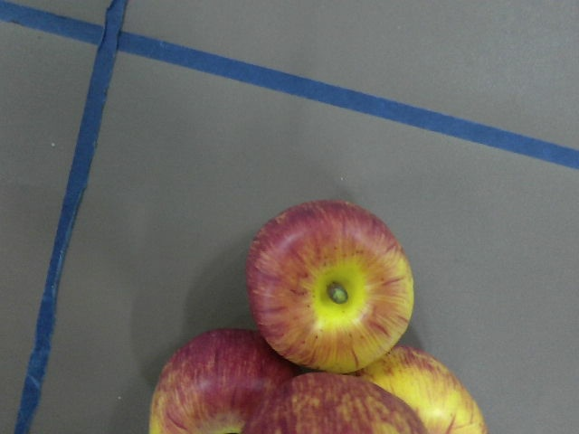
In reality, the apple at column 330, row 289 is 60 millimeters wide.
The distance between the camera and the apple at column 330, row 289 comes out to 152 millimeters.
